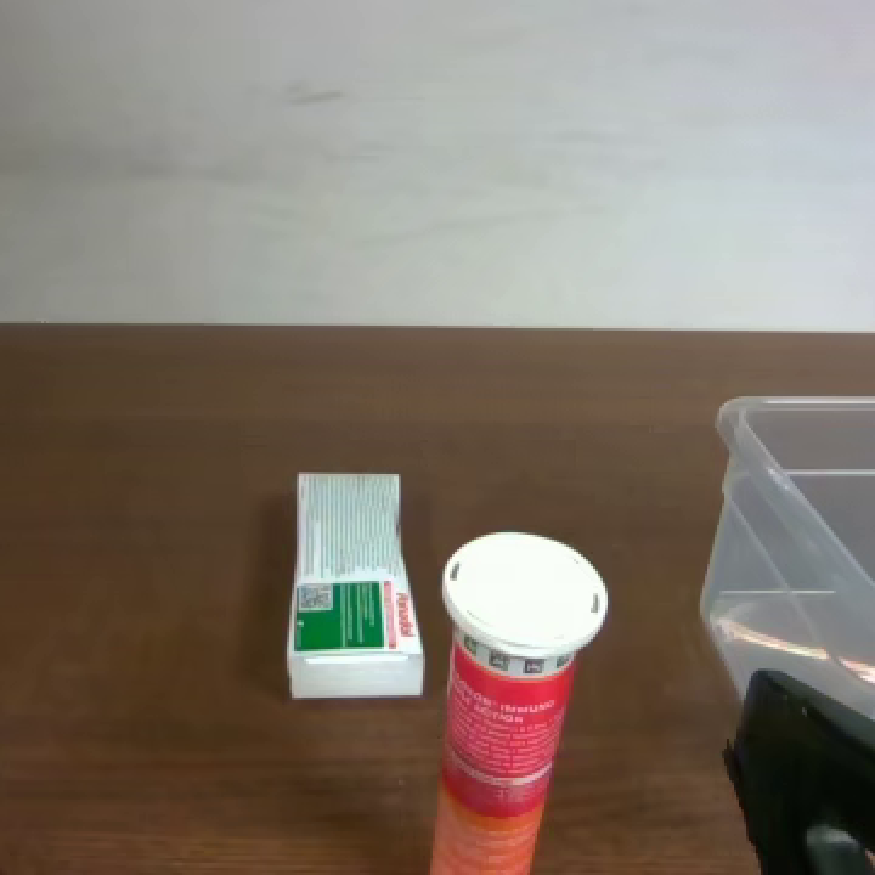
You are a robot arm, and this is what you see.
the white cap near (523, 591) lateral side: right
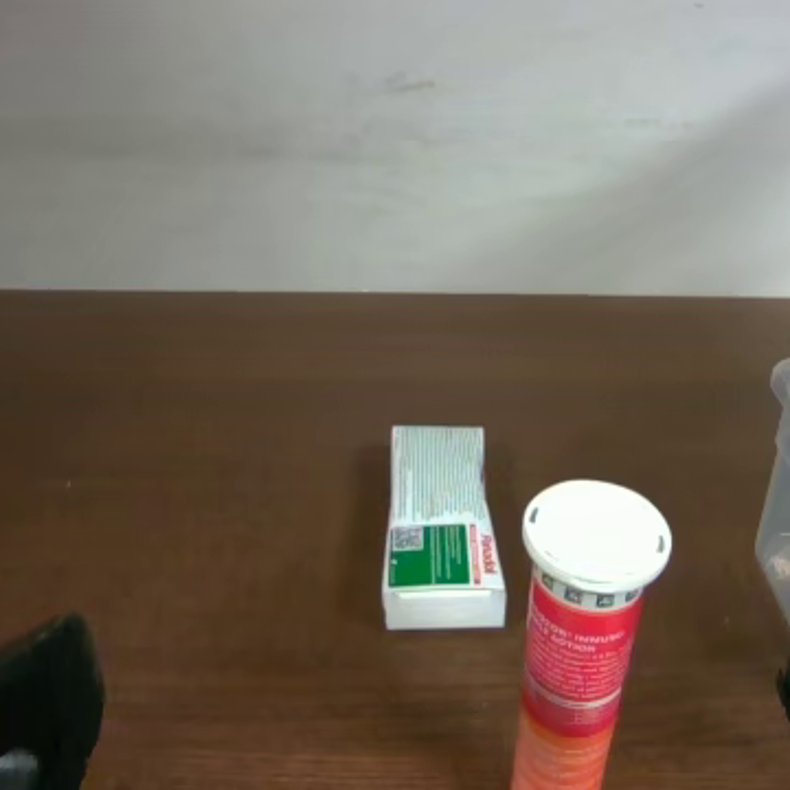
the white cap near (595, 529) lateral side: right
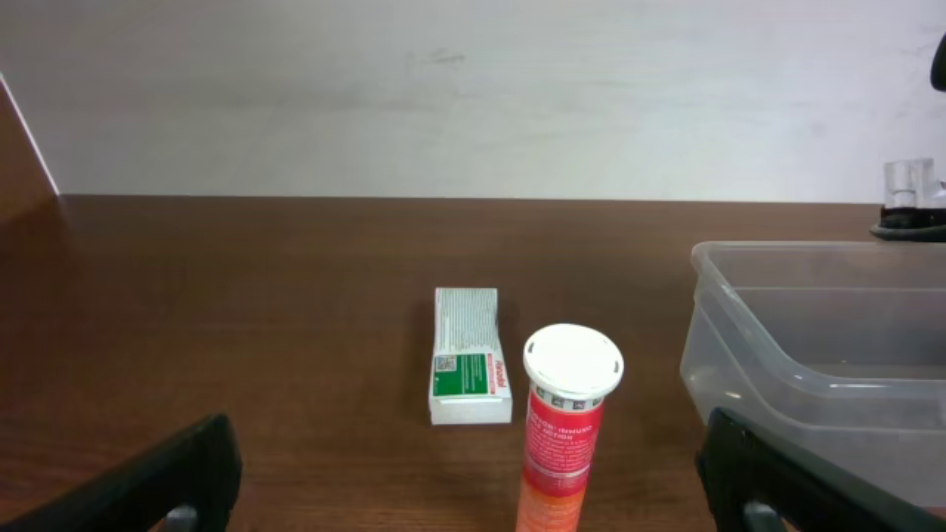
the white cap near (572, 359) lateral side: right
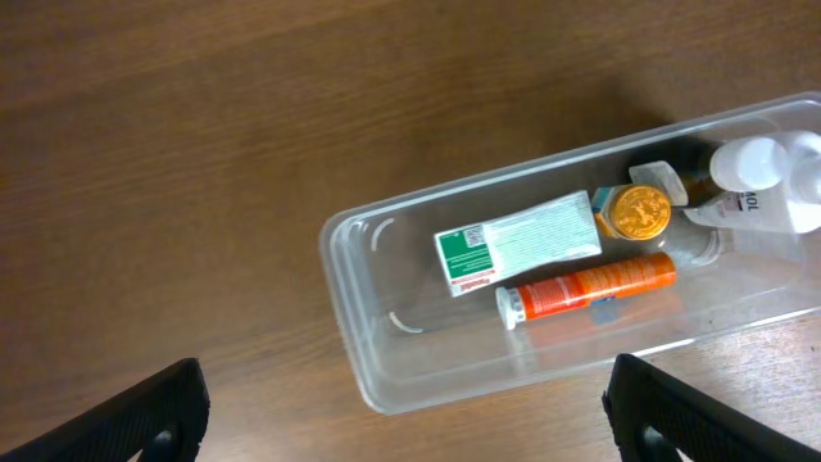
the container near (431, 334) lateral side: right
